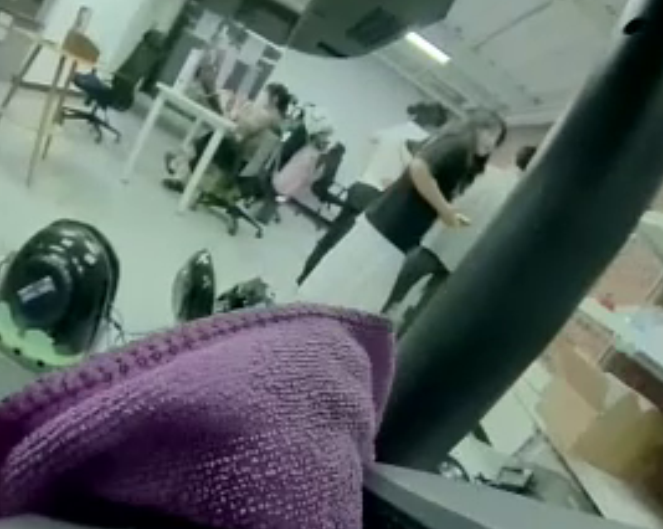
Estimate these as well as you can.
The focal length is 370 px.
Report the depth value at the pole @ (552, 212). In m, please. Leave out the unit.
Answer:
0.138
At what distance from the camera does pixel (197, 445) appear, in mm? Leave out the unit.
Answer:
65
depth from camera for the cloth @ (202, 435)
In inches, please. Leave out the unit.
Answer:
2.6
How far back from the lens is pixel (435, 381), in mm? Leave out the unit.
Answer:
154
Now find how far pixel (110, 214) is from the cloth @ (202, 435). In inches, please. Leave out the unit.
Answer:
95.3
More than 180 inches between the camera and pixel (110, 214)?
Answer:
No.
